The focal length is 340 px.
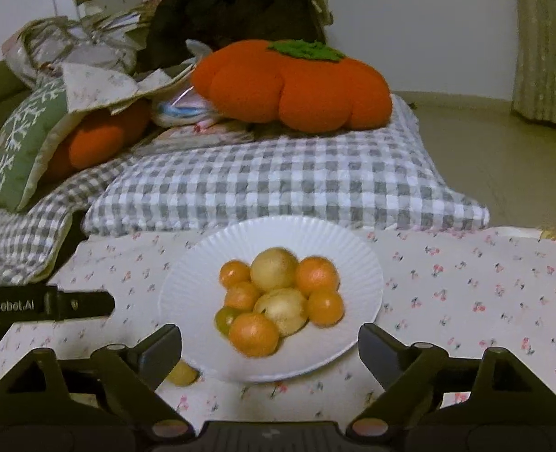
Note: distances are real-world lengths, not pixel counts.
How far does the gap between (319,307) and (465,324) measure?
153 millimetres

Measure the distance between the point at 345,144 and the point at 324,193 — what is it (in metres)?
0.113

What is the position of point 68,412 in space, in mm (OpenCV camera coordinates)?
(-42, 36, 50)

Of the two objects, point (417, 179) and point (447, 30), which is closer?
point (417, 179)

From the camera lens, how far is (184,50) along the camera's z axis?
105.4 cm

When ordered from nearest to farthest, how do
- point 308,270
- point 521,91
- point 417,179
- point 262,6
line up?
point 308,270, point 417,179, point 262,6, point 521,91

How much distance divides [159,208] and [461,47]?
86.99 inches

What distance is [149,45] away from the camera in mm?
1031

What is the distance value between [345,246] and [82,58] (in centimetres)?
105.7

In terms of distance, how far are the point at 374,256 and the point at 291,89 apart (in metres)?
0.303

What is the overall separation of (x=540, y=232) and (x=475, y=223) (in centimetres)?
10.2

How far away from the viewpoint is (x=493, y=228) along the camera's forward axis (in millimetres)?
389

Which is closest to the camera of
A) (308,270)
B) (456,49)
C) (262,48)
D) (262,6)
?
(308,270)

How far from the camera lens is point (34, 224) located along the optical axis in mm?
479

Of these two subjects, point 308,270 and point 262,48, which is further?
point 262,48

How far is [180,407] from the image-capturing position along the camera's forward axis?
258 mm

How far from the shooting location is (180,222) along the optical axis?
1.598 feet

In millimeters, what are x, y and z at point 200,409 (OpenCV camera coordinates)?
(-66, 156, 255)

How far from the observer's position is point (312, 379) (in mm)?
269

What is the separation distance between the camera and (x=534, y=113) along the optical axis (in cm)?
160.1

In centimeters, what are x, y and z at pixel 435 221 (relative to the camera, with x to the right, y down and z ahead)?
(20.3, -0.8, 40.5)

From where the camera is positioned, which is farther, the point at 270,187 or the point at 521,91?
the point at 521,91

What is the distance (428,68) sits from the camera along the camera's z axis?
76.20 inches
